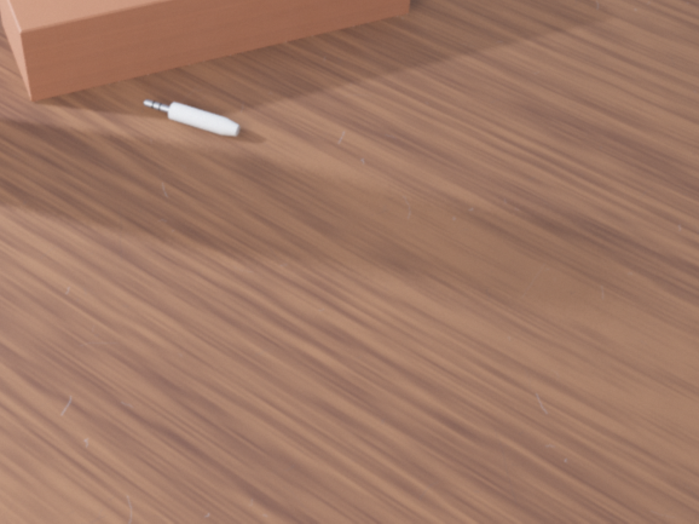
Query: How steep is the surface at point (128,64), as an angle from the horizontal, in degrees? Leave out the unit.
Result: 90
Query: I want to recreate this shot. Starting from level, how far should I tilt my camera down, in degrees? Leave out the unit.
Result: 49
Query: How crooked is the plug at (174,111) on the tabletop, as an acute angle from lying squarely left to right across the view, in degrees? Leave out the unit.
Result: 20
